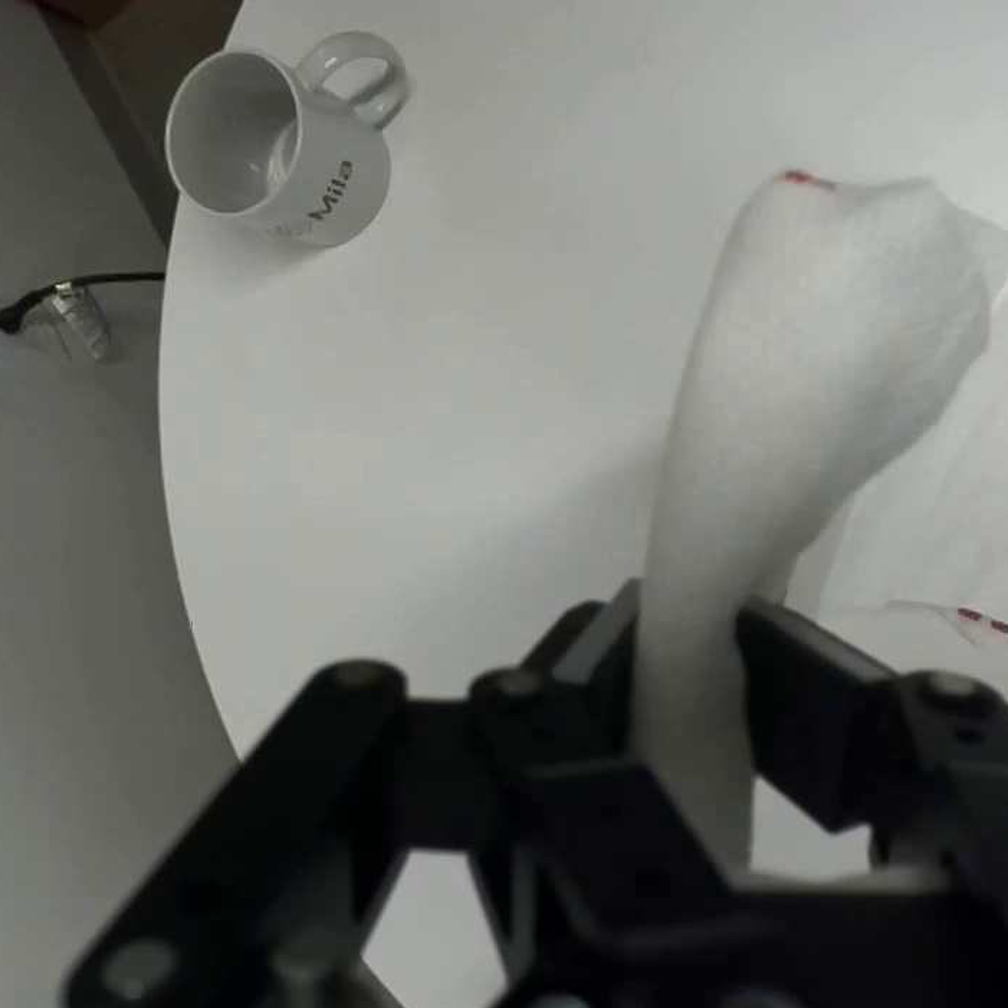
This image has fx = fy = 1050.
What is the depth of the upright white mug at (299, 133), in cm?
55.6
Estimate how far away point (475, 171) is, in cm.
58.8
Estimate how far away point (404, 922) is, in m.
0.64
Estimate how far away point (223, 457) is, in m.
0.67
